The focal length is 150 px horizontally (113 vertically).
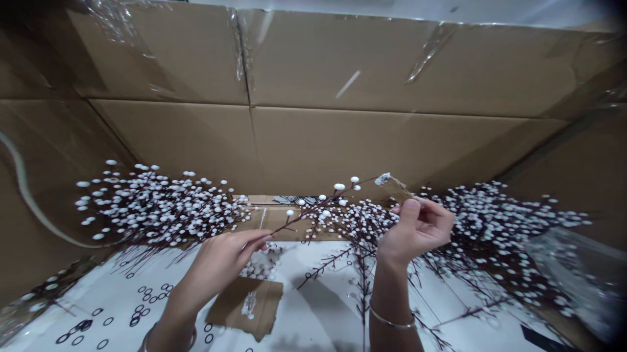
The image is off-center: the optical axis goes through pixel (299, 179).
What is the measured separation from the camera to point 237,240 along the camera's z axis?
0.667 ft

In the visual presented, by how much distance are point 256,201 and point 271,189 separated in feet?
0.46

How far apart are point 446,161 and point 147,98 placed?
826 mm

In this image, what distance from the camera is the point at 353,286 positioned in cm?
36.9

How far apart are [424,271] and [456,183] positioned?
40.7cm

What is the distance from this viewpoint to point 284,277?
37.6cm

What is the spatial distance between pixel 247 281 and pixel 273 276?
6.1 centimetres

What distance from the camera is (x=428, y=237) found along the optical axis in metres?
0.20

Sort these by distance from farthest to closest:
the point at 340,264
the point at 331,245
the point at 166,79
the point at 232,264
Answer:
the point at 331,245
the point at 340,264
the point at 166,79
the point at 232,264

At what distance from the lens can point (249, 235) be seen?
0.709 feet

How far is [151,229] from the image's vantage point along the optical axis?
0.43m

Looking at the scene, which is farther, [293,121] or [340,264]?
[340,264]

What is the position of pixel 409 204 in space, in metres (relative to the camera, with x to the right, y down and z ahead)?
(0.149, 0.046, 0.210)

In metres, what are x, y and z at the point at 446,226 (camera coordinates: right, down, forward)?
(0.183, 0.079, 0.192)

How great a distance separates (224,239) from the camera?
203 mm

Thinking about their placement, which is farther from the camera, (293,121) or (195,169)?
(195,169)

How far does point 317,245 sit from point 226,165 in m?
0.42

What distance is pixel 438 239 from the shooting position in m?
0.19

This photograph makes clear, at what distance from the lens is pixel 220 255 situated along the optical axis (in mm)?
190

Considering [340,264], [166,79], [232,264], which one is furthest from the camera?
[340,264]

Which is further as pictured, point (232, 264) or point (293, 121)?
point (293, 121)

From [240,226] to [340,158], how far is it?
0.43 metres

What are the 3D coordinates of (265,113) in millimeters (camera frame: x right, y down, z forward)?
(-79, -201, 353)
